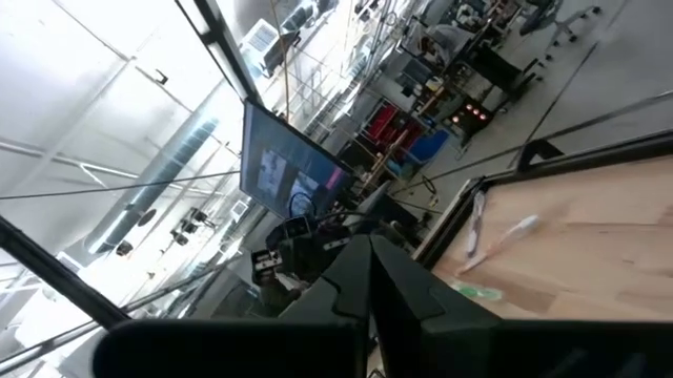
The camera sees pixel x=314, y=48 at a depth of 4.76 m.
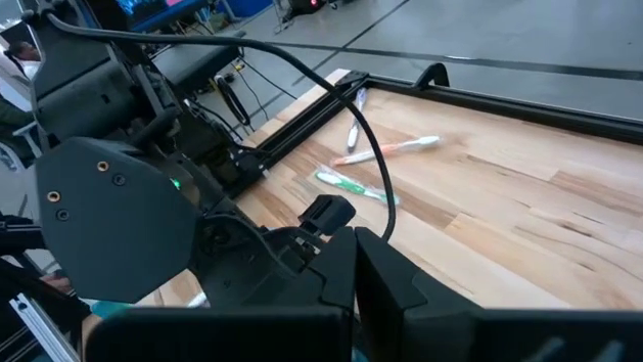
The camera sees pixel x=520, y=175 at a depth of 0.43 m.
